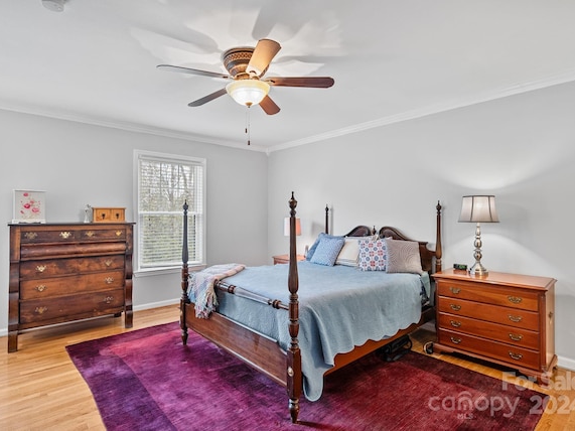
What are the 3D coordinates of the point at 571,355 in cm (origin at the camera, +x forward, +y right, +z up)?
(296, 244, -121)

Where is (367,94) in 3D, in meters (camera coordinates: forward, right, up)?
(3.39, 0.79, 1.20)

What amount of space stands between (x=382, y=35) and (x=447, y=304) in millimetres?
2390

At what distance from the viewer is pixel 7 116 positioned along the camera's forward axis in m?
3.69

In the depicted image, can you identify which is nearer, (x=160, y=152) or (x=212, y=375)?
(x=212, y=375)

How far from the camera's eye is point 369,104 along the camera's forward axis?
3.70 metres

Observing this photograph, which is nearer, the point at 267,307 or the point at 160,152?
the point at 267,307

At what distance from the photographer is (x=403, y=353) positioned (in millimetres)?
3268

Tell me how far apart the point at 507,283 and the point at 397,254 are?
1058 mm

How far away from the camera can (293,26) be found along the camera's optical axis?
2.15m

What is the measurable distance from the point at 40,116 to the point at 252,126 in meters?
2.46

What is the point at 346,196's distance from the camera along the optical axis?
189 inches

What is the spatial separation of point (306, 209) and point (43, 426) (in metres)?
4.00

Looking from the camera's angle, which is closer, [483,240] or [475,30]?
[475,30]

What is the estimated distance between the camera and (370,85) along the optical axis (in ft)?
10.3

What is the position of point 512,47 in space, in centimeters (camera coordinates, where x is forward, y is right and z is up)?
(248, 162, 121)

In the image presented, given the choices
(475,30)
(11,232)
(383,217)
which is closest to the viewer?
(475,30)

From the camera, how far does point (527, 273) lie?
10.5ft

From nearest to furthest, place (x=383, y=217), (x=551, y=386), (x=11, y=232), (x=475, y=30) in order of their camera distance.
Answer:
(x=475, y=30), (x=551, y=386), (x=11, y=232), (x=383, y=217)

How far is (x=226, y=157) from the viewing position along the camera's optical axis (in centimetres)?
554

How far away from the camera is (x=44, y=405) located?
237 cm

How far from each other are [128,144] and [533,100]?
4595mm

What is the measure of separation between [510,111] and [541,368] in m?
2.28
